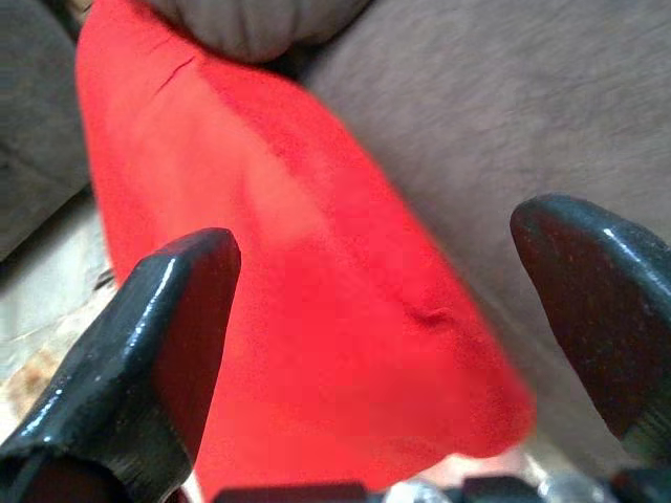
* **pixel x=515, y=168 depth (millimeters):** 152
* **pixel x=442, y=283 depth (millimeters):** 133
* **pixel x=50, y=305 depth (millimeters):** 895
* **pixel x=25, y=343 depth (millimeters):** 876
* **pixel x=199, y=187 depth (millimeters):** 176
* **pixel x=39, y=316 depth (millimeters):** 894
